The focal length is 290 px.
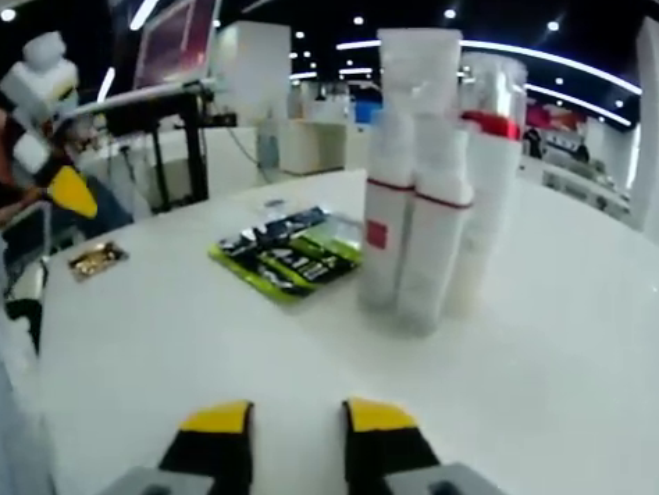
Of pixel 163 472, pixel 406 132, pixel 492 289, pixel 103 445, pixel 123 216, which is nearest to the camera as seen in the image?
pixel 163 472

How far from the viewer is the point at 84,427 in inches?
3.23

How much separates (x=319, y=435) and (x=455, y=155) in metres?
0.14

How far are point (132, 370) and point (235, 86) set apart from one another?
421.9 cm

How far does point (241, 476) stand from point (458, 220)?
13.5 cm

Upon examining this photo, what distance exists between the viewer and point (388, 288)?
172 millimetres

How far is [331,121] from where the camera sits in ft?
9.83

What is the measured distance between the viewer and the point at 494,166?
13.9cm

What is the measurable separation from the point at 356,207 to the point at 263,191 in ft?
0.49

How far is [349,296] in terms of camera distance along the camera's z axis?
197mm

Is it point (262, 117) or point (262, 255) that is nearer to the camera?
point (262, 255)

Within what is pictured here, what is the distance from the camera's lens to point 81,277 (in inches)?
7.80

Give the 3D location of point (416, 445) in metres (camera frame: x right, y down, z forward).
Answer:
(0.029, 0.061, 0.073)

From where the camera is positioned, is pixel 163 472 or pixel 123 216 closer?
pixel 163 472

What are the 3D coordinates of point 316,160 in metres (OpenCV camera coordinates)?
(-0.151, -1.102, 3.572)

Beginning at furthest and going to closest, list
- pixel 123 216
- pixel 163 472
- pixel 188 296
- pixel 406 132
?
1. pixel 123 216
2. pixel 188 296
3. pixel 406 132
4. pixel 163 472

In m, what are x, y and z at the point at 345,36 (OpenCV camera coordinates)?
(0.398, -3.843, 4.280)

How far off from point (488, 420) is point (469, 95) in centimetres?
17.8

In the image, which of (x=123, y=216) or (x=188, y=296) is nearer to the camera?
(x=188, y=296)

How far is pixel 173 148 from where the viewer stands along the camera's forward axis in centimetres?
151.2

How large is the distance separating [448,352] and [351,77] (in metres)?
5.66

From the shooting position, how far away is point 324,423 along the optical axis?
0.11 meters

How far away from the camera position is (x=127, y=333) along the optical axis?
14.7 centimetres
